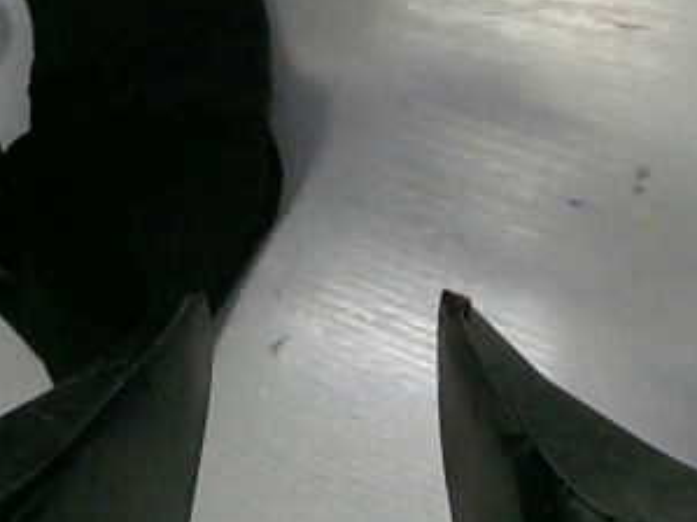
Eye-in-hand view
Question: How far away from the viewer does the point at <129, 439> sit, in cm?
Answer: Close to 10.1 centimeters.

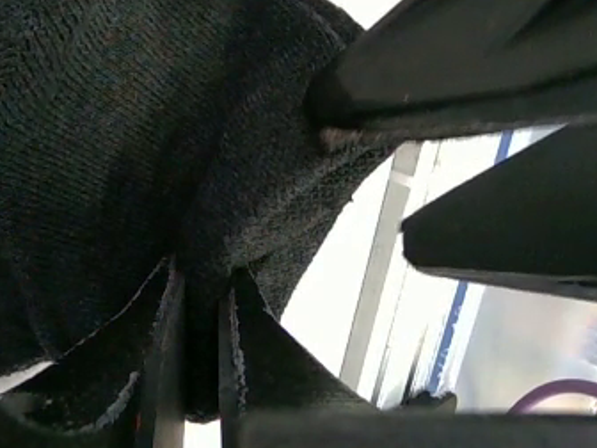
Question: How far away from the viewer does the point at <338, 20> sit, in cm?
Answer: Close to 14.5 centimeters.

